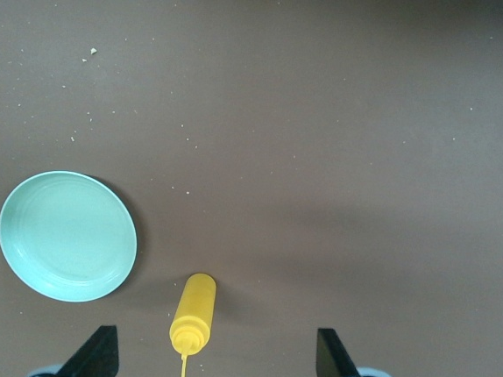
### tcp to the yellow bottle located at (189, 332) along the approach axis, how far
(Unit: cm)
21.1 centimetres

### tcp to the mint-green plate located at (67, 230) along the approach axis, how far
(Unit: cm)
34.5 centimetres

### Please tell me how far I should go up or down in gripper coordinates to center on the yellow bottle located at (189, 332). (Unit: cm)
Down: 10.3 centimetres

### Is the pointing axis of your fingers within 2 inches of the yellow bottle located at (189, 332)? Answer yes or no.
No

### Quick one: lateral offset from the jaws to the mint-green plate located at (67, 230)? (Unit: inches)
Left: 9.8 inches

